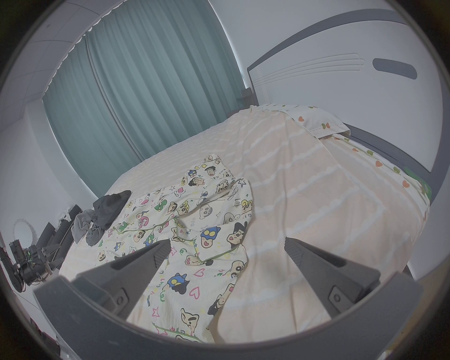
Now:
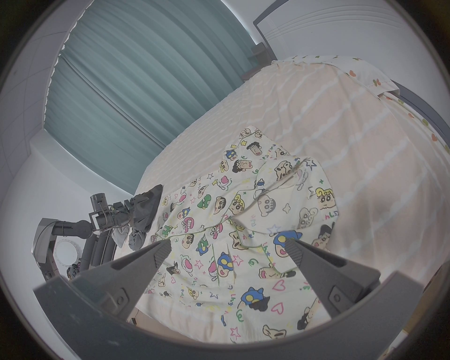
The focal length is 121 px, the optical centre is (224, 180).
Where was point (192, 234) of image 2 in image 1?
[144, 230]
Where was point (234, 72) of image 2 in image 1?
[222, 108]
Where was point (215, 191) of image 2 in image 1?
[171, 197]
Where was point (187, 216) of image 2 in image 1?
[144, 215]
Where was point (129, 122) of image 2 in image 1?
[118, 126]
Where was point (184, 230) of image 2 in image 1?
[138, 227]
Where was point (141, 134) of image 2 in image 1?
[125, 142]
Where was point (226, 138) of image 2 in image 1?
[195, 162]
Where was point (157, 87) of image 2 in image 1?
[152, 103]
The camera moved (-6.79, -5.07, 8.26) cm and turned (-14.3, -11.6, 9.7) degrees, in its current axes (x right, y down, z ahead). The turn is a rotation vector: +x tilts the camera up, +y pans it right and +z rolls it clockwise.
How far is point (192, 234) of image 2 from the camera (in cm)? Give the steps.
Same point in image 1: (144, 230)
Lens distortion: too large to triangulate
Depth by eye ≈ 32.9 cm
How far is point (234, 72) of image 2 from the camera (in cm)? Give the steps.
Same point in image 1: (222, 108)
Lens distortion: too large to triangulate
Depth by eye ≈ 111.8 cm
